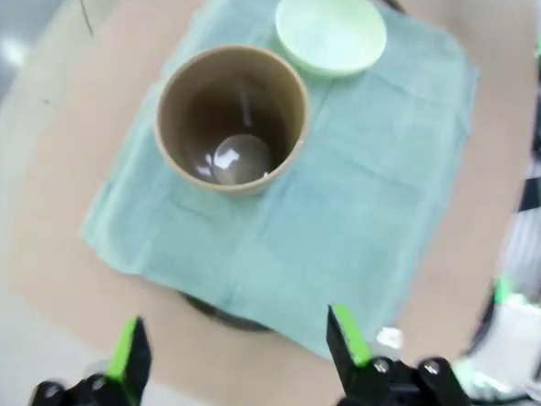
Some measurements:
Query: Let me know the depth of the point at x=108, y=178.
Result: 0.335 m
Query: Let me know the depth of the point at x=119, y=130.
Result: 0.339 m
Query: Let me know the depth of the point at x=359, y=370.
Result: 0.096 m
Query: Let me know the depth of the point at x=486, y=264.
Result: 0.353 m
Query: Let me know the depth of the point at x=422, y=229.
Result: 0.333 m
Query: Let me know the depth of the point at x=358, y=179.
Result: 0.342 m
